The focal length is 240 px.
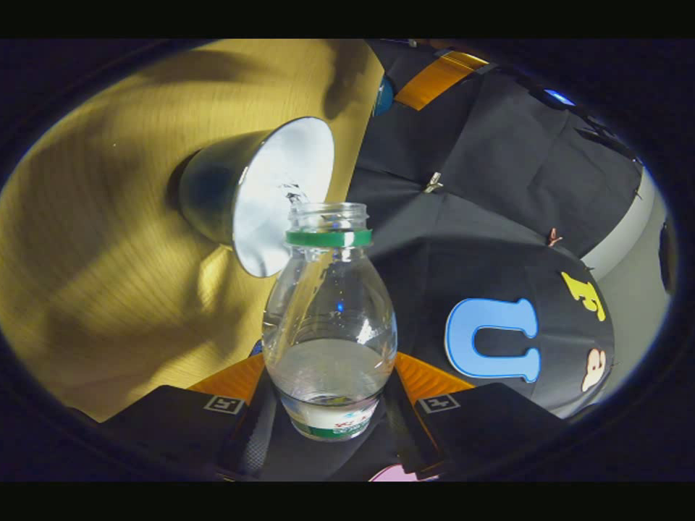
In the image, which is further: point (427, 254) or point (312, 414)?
point (427, 254)

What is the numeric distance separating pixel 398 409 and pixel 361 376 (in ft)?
0.080

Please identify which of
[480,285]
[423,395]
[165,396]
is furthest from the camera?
[480,285]

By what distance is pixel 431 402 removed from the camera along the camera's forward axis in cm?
7.0

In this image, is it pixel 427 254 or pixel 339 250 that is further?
pixel 427 254

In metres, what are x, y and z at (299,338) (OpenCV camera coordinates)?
(-0.019, 0.036, 0.086)

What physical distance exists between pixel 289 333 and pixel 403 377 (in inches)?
2.37

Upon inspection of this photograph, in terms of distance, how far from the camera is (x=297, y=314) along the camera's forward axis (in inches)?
3.43

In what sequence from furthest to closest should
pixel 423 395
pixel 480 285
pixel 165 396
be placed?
pixel 480 285 > pixel 423 395 > pixel 165 396

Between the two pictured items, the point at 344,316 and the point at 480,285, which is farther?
the point at 480,285

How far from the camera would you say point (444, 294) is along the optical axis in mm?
500

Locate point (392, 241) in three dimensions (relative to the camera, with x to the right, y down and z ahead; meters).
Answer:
(0.114, -0.054, 0.567)

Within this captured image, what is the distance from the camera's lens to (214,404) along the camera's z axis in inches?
2.37

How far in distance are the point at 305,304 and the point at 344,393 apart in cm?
5.1

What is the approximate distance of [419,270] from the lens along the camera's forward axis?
1.762ft

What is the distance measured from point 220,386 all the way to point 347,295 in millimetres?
77

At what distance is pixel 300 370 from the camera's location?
0.284ft

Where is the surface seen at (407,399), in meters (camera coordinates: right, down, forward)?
(0.027, 0.066, 0.078)

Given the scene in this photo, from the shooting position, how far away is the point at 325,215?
8.7 centimetres

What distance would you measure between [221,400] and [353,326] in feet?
0.211

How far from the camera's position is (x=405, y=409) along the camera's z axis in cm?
7.3

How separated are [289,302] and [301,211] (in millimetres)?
42

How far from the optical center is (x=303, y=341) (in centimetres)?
8.6
